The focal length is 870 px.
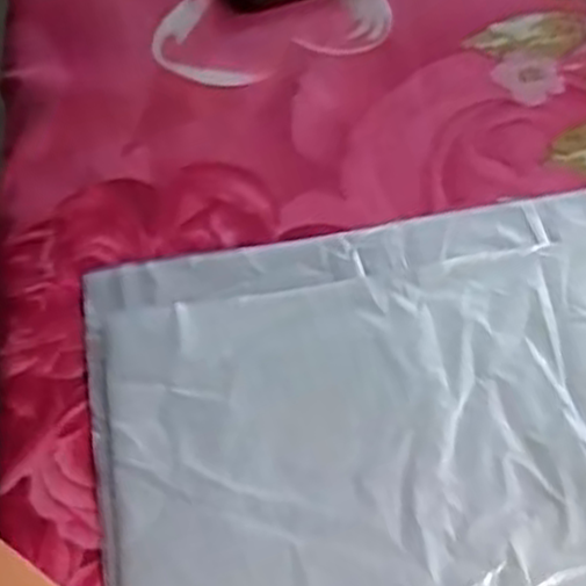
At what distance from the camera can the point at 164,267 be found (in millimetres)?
391

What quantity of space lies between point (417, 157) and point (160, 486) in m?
0.202

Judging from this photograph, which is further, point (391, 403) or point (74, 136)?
point (74, 136)

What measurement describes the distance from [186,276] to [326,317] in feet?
0.211

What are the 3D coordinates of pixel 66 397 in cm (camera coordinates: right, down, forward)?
(-9.0, 4.2, 35.7)

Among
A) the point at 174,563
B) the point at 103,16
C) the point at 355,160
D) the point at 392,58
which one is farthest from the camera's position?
the point at 103,16

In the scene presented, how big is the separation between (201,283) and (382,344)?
0.084 metres

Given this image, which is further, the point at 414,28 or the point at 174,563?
the point at 414,28

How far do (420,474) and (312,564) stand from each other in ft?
0.176

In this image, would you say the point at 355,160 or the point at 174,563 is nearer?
the point at 174,563

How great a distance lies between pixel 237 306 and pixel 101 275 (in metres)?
0.062

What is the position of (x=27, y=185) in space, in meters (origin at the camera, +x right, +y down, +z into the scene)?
(-0.122, -0.048, 0.427)

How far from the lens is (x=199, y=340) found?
36.7 centimetres

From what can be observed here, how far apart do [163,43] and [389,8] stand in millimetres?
122

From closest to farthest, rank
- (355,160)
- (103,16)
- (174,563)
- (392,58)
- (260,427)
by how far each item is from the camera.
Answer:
(174,563)
(260,427)
(355,160)
(392,58)
(103,16)

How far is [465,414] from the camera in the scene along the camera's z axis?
33.8cm

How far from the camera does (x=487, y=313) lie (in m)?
0.366

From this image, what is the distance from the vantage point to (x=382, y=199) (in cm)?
41.2

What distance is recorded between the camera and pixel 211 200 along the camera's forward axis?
1.365ft

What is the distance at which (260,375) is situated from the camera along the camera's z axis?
1.164 feet

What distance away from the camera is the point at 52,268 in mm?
402

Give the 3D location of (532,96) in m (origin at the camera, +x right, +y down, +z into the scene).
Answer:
(0.122, -0.099, 0.452)

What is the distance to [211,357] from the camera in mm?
362
